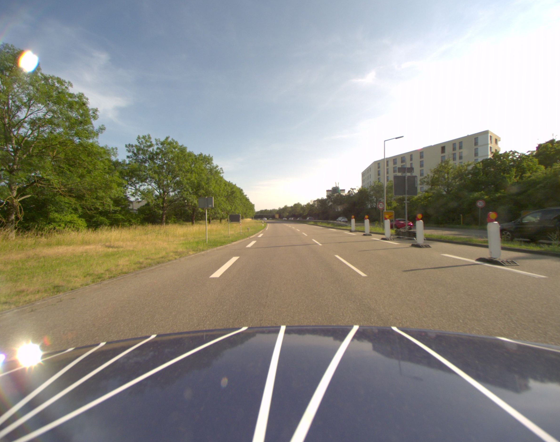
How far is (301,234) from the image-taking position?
63.6 feet

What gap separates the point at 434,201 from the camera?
30.4 meters

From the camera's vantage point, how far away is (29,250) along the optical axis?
9533mm

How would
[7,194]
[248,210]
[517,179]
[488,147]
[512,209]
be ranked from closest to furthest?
[7,194], [512,209], [517,179], [488,147], [248,210]

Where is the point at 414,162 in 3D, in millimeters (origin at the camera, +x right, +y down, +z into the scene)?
(44791, -19488, 70751)

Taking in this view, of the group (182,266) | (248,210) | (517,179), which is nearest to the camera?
(182,266)

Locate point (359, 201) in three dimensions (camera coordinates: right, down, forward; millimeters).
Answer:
(19574, -4732, 52541)

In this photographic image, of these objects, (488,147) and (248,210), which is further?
(248,210)

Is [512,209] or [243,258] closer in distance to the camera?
[243,258]

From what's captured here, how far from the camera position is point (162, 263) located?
7.77 metres

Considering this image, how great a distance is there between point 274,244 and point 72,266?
886cm

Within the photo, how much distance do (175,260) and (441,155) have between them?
79.1 m

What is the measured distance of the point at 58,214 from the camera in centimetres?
1762

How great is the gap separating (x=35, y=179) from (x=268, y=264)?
14300 mm

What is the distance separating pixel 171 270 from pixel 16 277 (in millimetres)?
4126

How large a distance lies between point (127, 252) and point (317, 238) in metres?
11.2

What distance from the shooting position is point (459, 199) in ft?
87.5

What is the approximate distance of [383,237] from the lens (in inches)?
596

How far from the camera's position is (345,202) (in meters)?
60.6

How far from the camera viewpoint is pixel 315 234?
19.5 m

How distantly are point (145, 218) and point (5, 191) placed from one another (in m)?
29.0

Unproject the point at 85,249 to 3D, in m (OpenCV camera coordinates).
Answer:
(-9.59, 1.40, 10.85)
